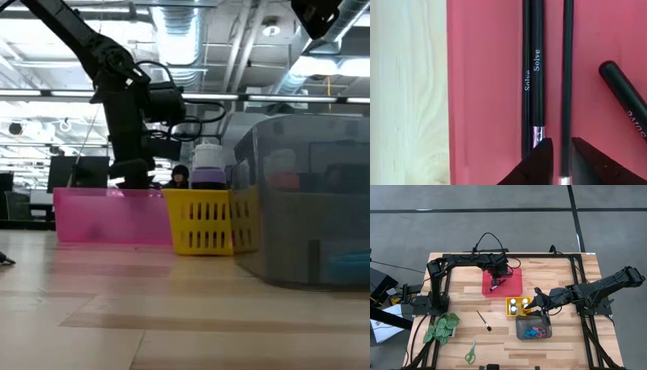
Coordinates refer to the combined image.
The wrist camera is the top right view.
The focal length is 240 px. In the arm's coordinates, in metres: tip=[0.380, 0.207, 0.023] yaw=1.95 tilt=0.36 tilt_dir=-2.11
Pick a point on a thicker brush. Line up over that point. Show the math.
Thicker brush: at (644, 127)
Where the gripper would land: (570, 135)
Error right in the picture ≈ 0.038 m
Error up in the picture ≈ 0.007 m
Picture right, in the arm's axes = (cos(yaw), sin(yaw)) = (cos(1.95), sin(1.95)) = (-0.370, 0.929)
Picture up, in the arm's axes = (-sin(yaw), cos(yaw)) = (-0.929, -0.370)
Move = error right · picture right + error up · picture up = 0.038 · (-0.370, 0.929) + 0.007 · (-0.929, -0.370) = (-0.021, 0.033) m
Target = tip + move = (0.380, 0.207) + (-0.021, 0.033) = (0.359, 0.240) m
Length of the move = √((-0.021)² + 0.033²) = 0.039 m
Already lined up (within 0.02 m)? 0.039 ≥ 0.02, so no
